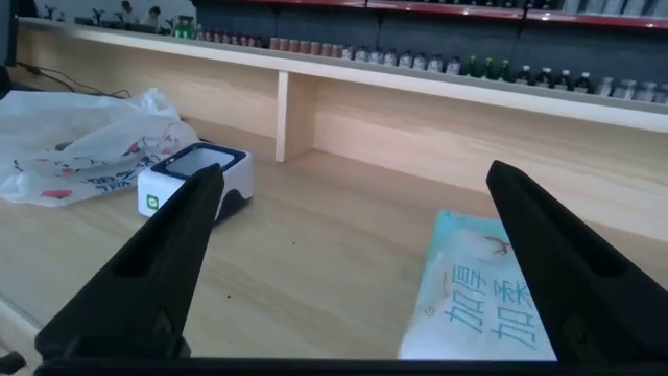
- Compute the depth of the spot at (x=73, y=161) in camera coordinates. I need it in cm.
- About 41.0 cm.
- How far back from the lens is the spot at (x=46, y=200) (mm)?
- About 394 mm.
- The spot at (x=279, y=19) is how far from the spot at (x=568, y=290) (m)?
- About 2.593 m.
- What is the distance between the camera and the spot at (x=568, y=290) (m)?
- About 0.082 m.
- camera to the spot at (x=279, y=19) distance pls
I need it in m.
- About 2.343 m.
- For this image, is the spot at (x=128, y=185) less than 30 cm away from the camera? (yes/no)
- No.
